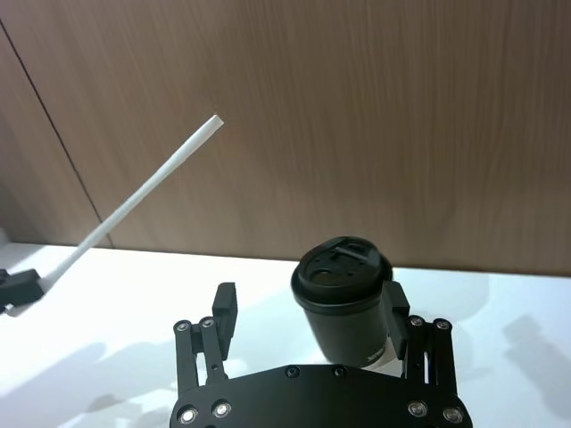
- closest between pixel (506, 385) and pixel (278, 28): Pixel (506, 385)
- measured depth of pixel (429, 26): 31.1 centimetres
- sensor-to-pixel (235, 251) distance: 55.3 centimetres
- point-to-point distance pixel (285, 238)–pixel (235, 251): 9.7 centimetres
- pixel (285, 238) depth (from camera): 50.1 centimetres
